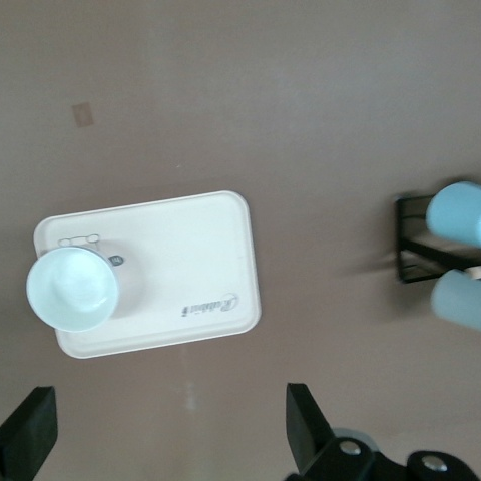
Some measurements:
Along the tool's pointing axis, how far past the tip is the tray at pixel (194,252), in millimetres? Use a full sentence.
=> The axial distance from the jaws to the tray at pixel (194,252) is 411 millimetres.
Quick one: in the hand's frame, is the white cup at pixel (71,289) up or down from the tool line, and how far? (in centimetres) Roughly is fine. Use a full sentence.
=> For the arm to point straight at the white cup at pixel (71,289), its up/down shift in gripper coordinates is 4 centimetres down.
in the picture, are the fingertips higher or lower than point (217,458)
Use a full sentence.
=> In the picture, the fingertips appear higher than point (217,458).
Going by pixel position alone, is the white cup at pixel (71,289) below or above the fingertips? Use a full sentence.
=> In the image, the white cup at pixel (71,289) is above the fingertips.
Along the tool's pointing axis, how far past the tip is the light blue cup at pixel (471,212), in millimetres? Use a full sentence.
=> The axial distance from the jaws to the light blue cup at pixel (471,212) is 292 millimetres.
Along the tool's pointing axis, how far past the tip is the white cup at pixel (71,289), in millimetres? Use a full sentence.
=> The axial distance from the jaws to the white cup at pixel (71,289) is 390 millimetres.
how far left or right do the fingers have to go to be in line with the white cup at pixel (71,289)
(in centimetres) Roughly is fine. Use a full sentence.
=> The arm's lateral step to align the jaws with the white cup at pixel (71,289) is 17 centimetres to the left.
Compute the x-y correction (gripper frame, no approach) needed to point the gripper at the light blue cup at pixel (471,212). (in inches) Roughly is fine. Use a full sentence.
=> To line the gripper up with the light blue cup at pixel (471,212) in its own frame, it should move 13 inches to the right and 3 inches up.
